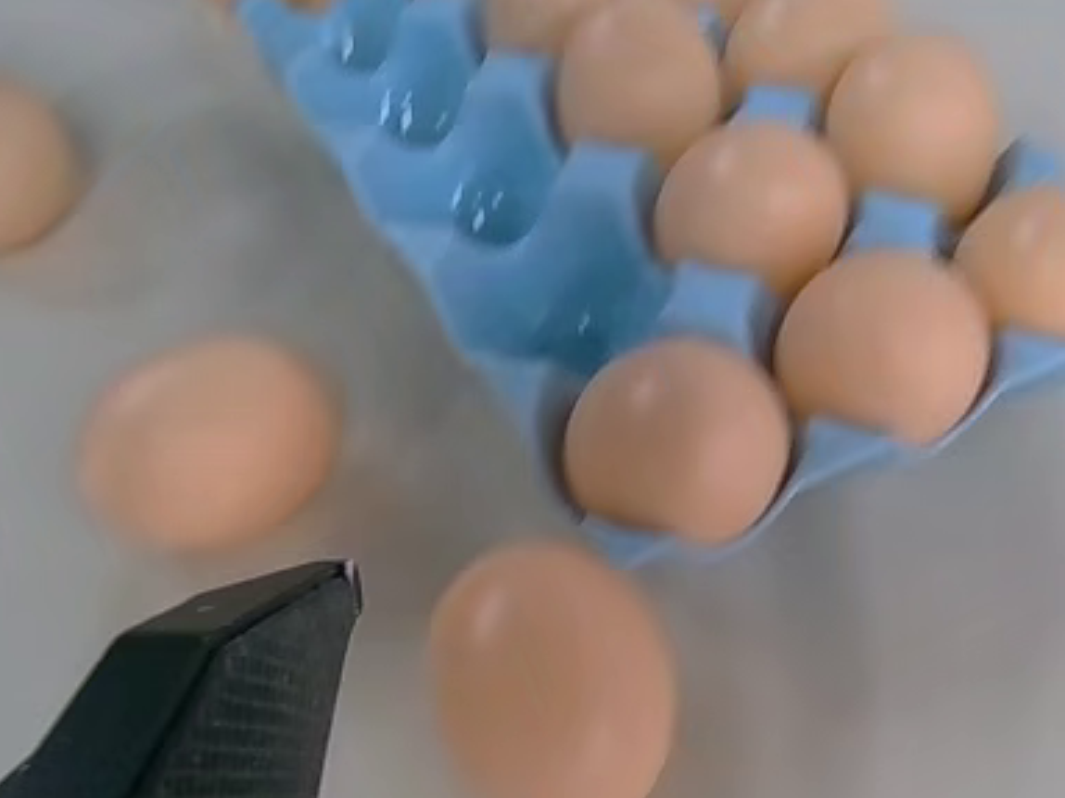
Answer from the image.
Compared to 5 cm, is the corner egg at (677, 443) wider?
no

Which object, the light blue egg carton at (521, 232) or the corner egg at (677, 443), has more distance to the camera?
light blue egg carton

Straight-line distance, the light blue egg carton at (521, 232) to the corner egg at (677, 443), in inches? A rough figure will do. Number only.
4

